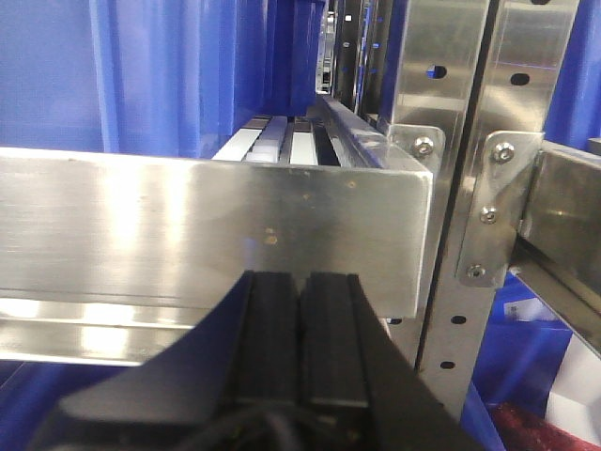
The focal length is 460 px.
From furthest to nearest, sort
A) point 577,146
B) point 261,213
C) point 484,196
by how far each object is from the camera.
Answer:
point 577,146 → point 484,196 → point 261,213

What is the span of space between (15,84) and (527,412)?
1.044 meters

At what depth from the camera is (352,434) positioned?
0.065 metres

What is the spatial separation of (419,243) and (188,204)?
104 mm

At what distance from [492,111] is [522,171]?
0.050 metres

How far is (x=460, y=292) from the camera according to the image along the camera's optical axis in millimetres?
371

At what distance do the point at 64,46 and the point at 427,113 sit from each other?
0.708 ft

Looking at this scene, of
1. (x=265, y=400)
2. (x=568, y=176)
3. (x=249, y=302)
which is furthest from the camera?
(x=568, y=176)

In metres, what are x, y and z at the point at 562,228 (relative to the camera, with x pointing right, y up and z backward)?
(0.176, -0.015, -0.301)

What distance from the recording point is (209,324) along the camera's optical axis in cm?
8.8

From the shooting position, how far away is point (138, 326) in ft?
0.726

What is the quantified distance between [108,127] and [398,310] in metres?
0.164

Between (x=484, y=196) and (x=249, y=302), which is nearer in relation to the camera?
(x=249, y=302)

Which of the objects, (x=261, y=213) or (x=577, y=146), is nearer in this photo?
(x=261, y=213)

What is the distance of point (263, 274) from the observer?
0.116 meters

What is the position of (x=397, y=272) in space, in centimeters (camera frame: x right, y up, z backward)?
(5.0, -3.1, -21.3)

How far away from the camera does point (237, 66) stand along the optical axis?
1.066ft

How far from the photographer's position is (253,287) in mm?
103

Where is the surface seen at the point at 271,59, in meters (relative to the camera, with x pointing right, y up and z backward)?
(-0.024, 0.193, -0.618)

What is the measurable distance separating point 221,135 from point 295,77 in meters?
0.401

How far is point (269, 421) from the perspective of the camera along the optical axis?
0.063 meters

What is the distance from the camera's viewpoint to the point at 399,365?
7.8 cm

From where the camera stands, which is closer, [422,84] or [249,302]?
[249,302]
